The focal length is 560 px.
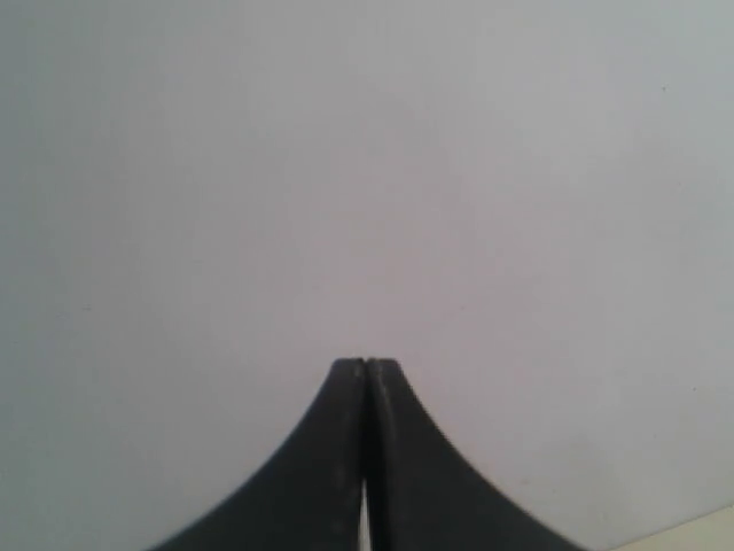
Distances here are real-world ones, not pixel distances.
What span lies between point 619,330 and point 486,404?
175 millimetres

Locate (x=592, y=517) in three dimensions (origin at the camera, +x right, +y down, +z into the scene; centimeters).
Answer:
(27.6, 32.3, 69.1)

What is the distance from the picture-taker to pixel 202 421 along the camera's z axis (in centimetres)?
64.1

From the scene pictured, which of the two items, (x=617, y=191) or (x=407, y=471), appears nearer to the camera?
(x=407, y=471)

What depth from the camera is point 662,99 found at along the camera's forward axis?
61.6 cm

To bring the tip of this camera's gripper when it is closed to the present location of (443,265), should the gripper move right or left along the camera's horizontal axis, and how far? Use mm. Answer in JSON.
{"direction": "right", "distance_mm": 86}

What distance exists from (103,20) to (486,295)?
1.645 feet

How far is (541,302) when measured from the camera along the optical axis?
64.4cm

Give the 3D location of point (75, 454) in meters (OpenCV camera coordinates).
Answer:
(-0.325, 0.229, 0.641)

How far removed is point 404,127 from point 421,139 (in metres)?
0.022

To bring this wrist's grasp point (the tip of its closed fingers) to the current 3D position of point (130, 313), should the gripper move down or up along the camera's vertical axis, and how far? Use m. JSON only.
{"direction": "down", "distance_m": 0.038}

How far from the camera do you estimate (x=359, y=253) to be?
2.059 ft

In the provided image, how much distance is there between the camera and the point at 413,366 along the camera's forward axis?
647mm

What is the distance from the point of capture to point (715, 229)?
64.3 centimetres

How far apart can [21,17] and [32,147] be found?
5.16 inches

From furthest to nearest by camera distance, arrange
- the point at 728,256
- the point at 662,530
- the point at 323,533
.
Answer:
1. the point at 662,530
2. the point at 728,256
3. the point at 323,533

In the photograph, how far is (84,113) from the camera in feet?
1.956

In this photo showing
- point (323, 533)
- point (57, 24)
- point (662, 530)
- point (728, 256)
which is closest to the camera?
point (323, 533)

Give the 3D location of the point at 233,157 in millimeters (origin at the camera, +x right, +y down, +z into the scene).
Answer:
(-141, -99, 607)

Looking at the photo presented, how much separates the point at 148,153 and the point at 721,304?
0.664 m

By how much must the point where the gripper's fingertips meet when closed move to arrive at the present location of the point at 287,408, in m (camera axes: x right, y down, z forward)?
(-0.090, 0.148, 0.524)

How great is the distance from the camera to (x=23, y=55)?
1.930 ft

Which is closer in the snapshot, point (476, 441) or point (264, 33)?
point (264, 33)

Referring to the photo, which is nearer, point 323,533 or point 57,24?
point 323,533

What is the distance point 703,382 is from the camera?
671mm

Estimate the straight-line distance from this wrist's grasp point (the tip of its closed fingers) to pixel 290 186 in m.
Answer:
0.513

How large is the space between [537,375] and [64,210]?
0.554 m
